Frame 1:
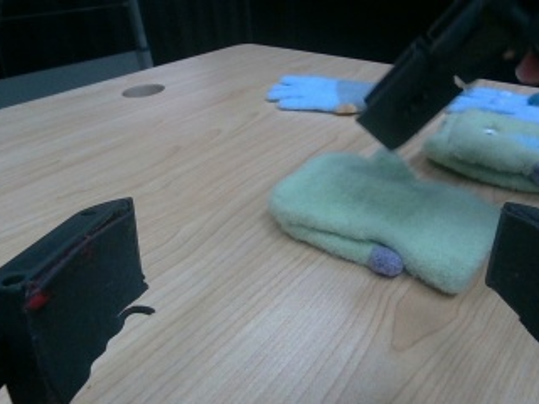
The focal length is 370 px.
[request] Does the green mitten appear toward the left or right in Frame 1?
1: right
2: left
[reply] 1: right
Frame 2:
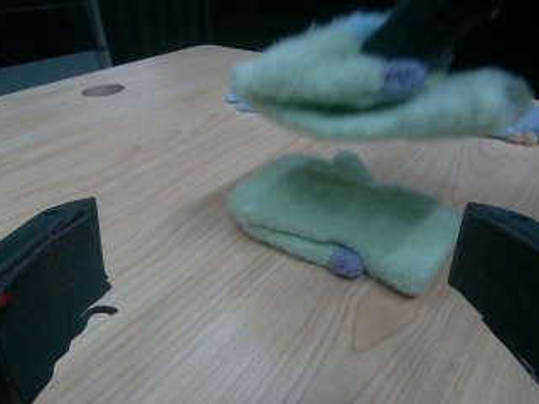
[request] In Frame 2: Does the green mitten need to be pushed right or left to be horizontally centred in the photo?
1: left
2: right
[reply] 1: left
